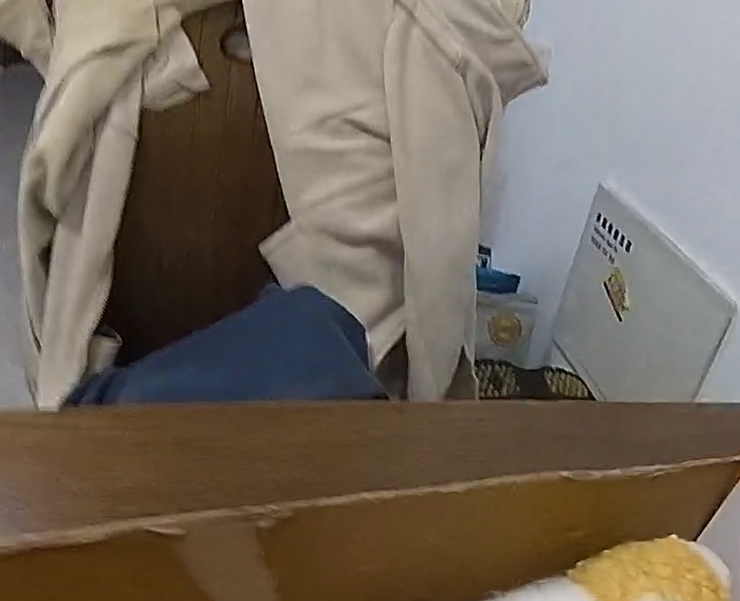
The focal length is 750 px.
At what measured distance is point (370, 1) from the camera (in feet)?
2.43

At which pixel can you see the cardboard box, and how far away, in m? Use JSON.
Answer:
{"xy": [65, 585], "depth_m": 0.169}

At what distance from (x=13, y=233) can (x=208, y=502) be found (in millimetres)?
2104

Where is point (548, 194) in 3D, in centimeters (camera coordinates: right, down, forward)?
(35.0, -22.0, 146.7)

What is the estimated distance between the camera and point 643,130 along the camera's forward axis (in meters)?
1.15

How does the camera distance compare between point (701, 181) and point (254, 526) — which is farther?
point (701, 181)

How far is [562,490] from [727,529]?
79 mm

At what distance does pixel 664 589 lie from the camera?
18.9cm

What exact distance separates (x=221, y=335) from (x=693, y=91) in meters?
0.78

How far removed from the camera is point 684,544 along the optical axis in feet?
0.67

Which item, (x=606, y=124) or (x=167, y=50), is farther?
(x=606, y=124)

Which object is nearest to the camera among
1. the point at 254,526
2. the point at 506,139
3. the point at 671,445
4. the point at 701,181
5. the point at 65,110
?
the point at 254,526

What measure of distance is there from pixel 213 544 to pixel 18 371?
1.56 meters

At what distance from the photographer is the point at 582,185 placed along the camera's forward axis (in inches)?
52.54

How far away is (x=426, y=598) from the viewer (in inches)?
8.23

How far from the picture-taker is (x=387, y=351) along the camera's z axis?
81.4 centimetres

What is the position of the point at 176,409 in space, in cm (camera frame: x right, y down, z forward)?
(-8.6, 4.5, 31.8)

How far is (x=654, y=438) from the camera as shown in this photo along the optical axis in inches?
13.87
